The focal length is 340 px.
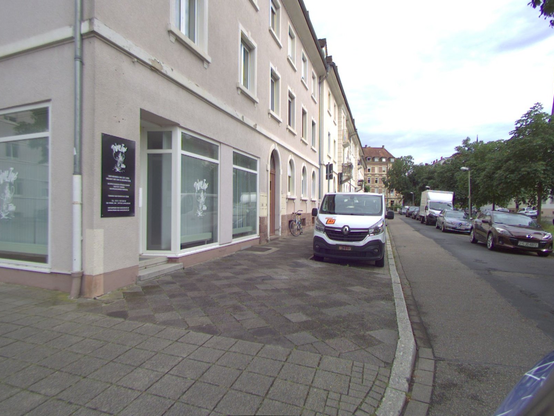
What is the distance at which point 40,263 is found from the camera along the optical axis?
551 cm

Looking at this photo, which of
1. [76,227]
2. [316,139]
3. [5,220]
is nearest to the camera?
[76,227]

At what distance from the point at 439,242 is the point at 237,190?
9.23 metres

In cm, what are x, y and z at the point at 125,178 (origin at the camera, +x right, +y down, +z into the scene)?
(-251, -48, 557)

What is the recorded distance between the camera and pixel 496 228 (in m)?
12.9

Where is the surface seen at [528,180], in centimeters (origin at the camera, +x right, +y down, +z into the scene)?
(1584, -170, 2252)

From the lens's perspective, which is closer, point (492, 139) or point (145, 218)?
point (145, 218)

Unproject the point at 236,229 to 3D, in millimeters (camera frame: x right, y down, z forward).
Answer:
(-1258, 632, 10557)

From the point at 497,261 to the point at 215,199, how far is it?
7964 mm

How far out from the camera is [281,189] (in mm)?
14404

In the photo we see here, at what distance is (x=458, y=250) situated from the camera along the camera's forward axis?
471 inches

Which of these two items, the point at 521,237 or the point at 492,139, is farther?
the point at 492,139

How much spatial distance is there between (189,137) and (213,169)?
1299 mm

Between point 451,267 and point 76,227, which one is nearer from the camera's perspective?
point 76,227

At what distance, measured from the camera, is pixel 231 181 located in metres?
9.68

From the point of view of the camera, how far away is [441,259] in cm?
1008

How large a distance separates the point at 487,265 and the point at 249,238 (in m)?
6.56

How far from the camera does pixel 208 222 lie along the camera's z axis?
30.4 feet

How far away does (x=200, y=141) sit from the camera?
28.9 feet

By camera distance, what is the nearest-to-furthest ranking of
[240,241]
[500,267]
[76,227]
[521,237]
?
[76,227] < [500,267] < [240,241] < [521,237]

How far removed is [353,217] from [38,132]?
702 cm

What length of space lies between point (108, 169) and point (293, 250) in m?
6.51

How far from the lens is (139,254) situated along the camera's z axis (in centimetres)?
593
